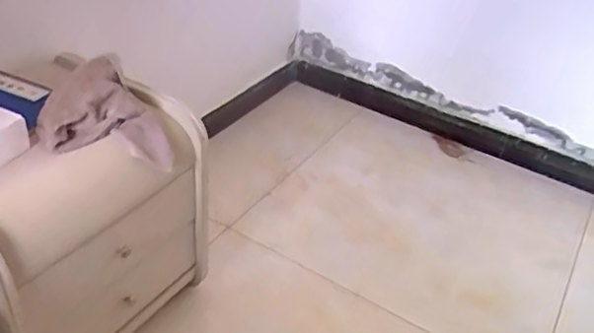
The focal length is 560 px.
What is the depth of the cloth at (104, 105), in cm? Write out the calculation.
Edge pixels: (35, 132), (164, 132)
Real size ≈ 22.2 cm
Size in the image = 164 - 35 = 129 px
Distance = focal length * real size / size in the image = 560 * 22.2 / 129 = 96.4 cm
